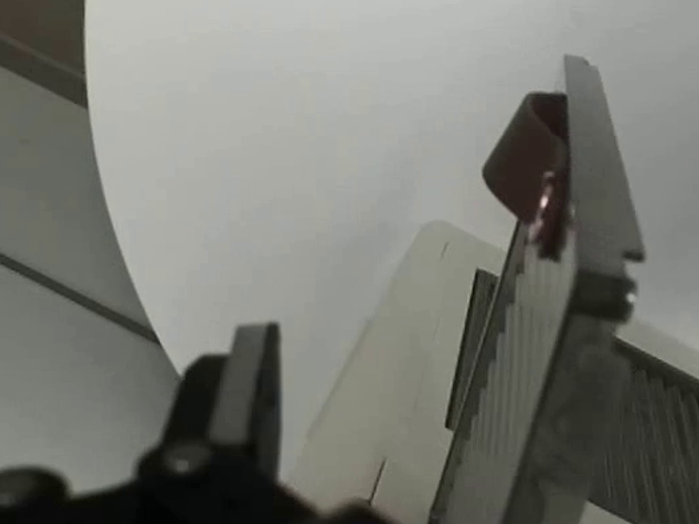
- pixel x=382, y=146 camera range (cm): 67.4
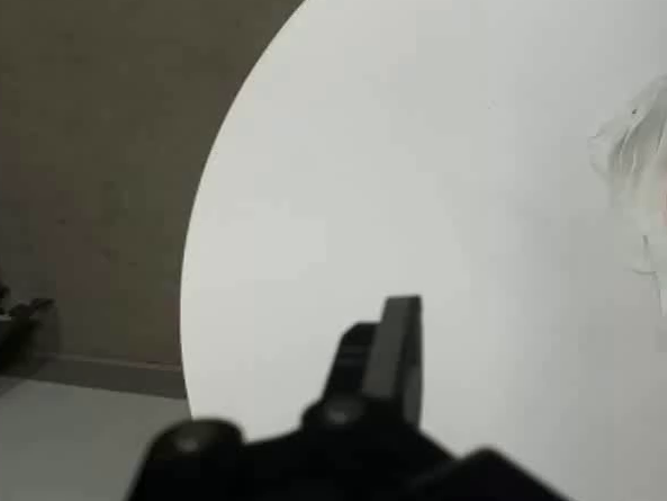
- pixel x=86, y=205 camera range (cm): 175.0
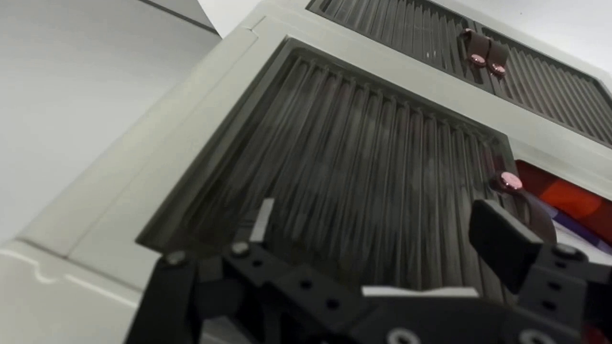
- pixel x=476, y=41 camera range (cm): 41.1
